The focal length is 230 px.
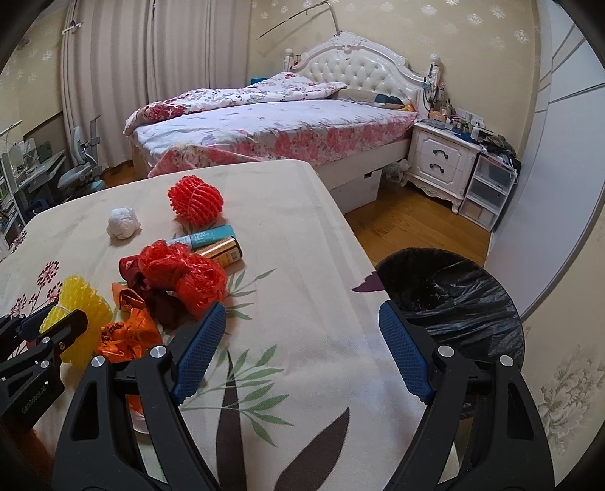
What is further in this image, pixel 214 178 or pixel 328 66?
pixel 328 66

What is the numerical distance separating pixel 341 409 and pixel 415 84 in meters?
2.259

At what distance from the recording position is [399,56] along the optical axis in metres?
1.455

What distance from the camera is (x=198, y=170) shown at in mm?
394

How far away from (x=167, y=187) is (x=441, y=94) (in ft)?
6.967

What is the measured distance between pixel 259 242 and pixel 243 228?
3.4 cm

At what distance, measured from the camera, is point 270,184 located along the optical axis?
0.347m

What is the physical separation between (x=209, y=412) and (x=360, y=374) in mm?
106

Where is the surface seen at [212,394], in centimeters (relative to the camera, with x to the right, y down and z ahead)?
(-6.2, 10.2, 12.5)

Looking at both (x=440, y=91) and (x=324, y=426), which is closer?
(x=324, y=426)

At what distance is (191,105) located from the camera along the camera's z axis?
107.6 centimetres

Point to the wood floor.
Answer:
(408,226)

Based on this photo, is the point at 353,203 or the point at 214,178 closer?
the point at 214,178

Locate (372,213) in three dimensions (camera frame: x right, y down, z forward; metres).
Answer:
(0.442, -0.193, 1.451)

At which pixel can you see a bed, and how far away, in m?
[264,128], 0.728 m

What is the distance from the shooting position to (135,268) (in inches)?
6.59

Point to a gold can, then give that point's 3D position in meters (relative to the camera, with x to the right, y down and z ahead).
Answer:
(223, 250), at (-0.073, 0.006, 0.205)

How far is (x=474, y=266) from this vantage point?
0.322 meters

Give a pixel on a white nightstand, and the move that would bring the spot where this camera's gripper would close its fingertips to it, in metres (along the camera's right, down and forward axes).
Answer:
(438,162), offset (1.001, -0.642, 1.317)

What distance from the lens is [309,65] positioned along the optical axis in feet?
6.969

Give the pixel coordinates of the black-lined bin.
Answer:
(449, 295)

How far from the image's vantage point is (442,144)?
1.355 meters
